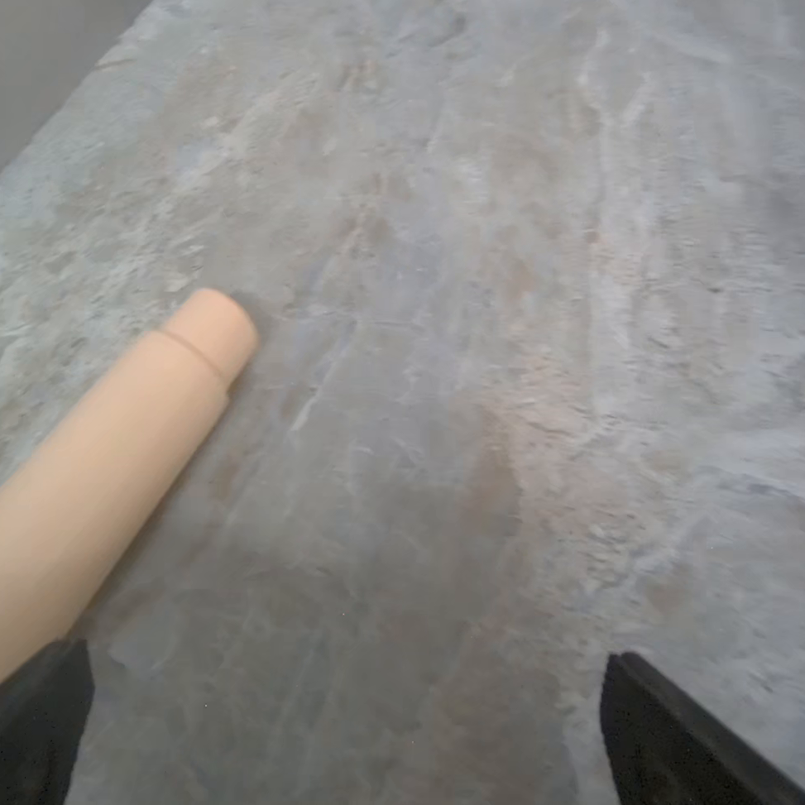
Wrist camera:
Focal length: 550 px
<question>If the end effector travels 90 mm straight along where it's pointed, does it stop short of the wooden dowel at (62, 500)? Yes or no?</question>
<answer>No</answer>
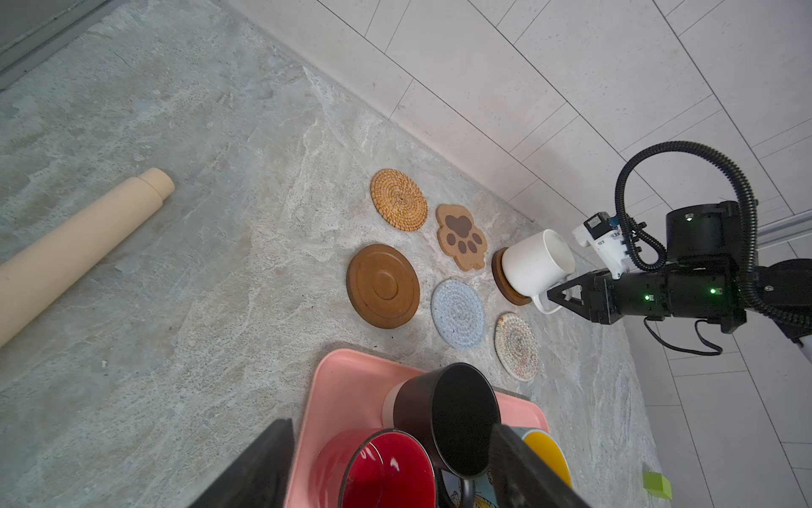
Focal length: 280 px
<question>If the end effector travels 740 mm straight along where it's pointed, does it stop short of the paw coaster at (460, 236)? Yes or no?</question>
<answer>No</answer>
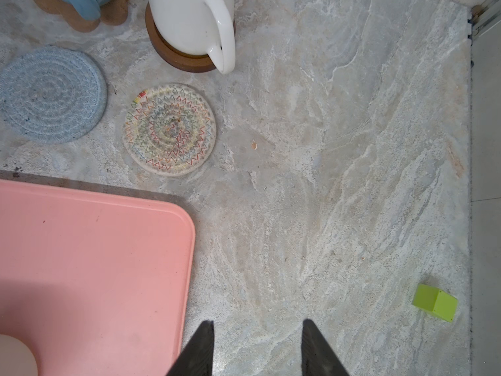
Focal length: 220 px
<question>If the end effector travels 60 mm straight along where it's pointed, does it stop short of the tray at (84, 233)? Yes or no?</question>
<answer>Yes</answer>
